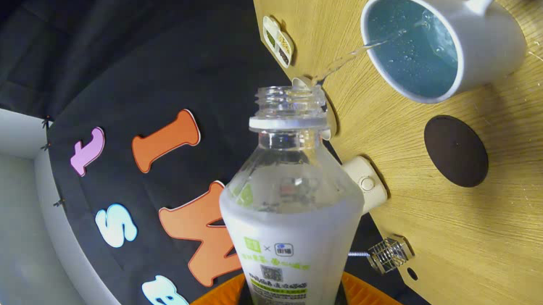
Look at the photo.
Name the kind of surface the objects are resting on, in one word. table
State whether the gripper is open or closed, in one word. closed
Not the pixel distance, the real one: how far is the white cup seen at column 444, row 43 from the spot seen at column 367, row 181? Use cm. Close to 36.0 centimeters.
Report the point-to-point distance between point column 192, row 176 and the dark round coaster seen at column 457, row 151. Use cm. About 78.3 centimeters.
Pick the nearer of the white cup seen at column 444, row 43 and the dark round coaster seen at column 457, row 151. Going with the white cup.
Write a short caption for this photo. Gripper pouring water from a bottle into a white cup
What's the camera's distance to the spot seen at column 367, row 181? Use cm. 44.6 centimeters or so.
